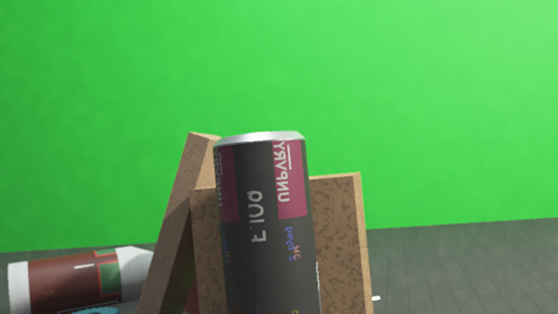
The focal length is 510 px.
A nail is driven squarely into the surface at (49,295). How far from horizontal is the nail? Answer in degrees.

6

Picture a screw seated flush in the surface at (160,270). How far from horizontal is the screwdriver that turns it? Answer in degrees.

0

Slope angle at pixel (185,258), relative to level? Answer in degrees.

67

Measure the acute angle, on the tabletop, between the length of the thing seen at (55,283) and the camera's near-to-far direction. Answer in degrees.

65

